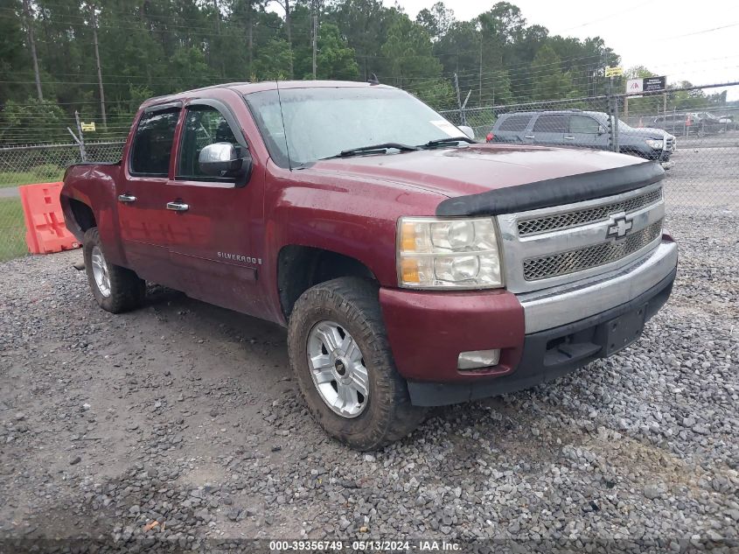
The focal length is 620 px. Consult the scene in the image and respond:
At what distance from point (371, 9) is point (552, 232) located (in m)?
77.7

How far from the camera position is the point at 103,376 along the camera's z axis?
178 inches

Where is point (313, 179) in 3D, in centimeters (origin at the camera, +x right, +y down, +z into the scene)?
(-30, -52, 329)

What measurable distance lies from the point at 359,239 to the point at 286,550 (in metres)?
1.40

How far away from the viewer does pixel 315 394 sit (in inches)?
135

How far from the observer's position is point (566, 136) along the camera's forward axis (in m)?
14.0

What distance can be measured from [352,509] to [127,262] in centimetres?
338

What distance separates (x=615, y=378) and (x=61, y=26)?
55221 mm

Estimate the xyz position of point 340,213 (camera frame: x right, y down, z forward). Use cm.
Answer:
(-14, -31, 303)

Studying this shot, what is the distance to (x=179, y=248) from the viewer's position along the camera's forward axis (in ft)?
14.4

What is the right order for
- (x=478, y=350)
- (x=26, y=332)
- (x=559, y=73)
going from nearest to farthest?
(x=478, y=350) → (x=26, y=332) → (x=559, y=73)

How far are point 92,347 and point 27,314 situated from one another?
5.21ft

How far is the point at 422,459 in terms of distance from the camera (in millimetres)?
3152

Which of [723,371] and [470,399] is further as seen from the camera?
[723,371]

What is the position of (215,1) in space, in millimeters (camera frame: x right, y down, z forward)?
(-14720, -26345, 59250)

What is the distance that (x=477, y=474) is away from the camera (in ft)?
9.86

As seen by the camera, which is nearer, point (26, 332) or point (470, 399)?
point (470, 399)

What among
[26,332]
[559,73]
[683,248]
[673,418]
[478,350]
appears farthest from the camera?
[559,73]

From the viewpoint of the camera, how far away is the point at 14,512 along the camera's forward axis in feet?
9.67

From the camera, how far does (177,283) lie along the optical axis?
4660 millimetres

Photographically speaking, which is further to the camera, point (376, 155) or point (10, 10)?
point (10, 10)

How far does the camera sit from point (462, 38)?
242 feet

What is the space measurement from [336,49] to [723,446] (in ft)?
186
